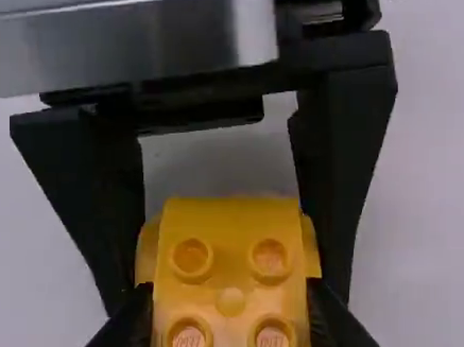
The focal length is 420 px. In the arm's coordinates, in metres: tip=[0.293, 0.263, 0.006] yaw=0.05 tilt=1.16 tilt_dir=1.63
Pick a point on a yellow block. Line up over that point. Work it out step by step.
Yellow block: pixel (228, 263)
Where the gripper would land: (234, 304)
Gap right in the picture: about -0.001 m
Gap up in the picture: about 0.005 m
Picture right, in the arm's axes = (cos(yaw), sin(yaw)) = (cos(0.05), sin(0.05)) = (0.999, 0.050)
Picture up, in the arm's axes = (-sin(yaw), cos(yaw)) = (-0.050, 0.999)
Move = gap right * picture right + gap up * picture up = -0.001 * (0.999, 0.050) + 0.005 * (-0.050, 0.999) = (-0.001, 0.005) m
New position = tip + move = (0.293, 0.263) + (-0.001, 0.005) = (0.292, 0.268) m
Length of the move = sqrt((-0.001)^2 + 0.005^2) = 0.005 m
Already lined up (within 0.02 m)? 0.005 < 0.02, so yes
